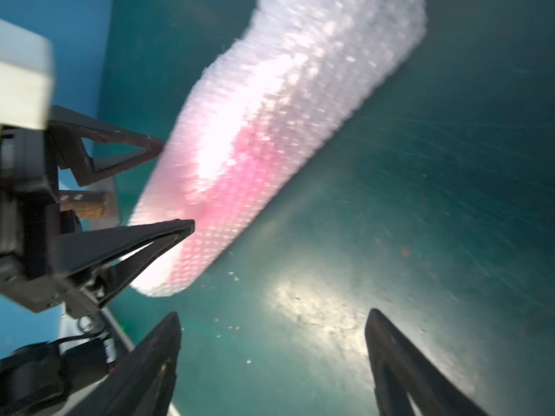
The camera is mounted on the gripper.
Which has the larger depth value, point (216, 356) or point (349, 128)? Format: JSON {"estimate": "point (216, 356)"}
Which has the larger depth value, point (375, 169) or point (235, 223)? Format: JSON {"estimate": "point (235, 223)"}
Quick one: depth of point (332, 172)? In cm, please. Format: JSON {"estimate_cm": 20.4}
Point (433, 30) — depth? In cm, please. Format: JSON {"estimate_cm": 16.7}
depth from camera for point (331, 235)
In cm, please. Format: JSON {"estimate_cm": 20.3}
